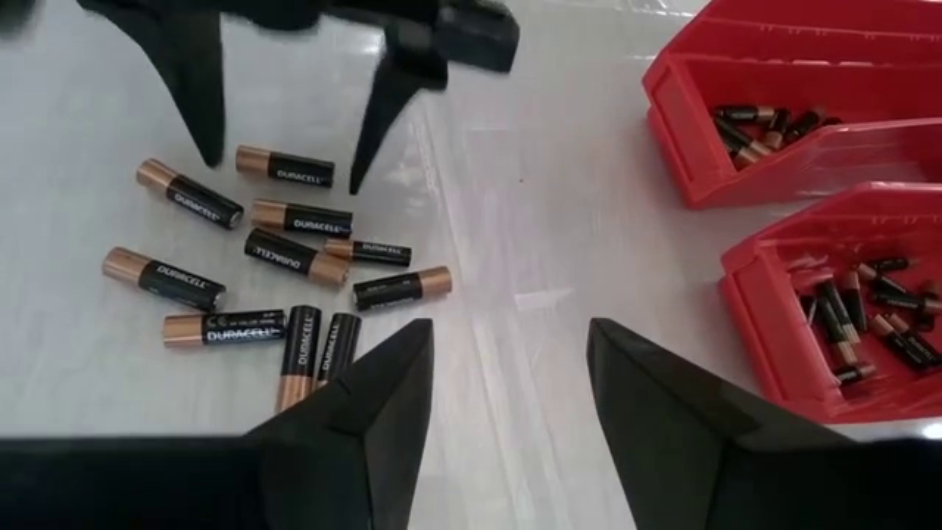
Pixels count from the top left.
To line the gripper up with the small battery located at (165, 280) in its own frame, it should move 14.3 cm to the left and 2.4 cm down.
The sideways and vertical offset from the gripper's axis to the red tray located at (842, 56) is 25.6 cm to the right and 7.4 cm up.
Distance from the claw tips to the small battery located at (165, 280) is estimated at 17.3 cm.
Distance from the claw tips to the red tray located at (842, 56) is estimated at 38.2 cm.
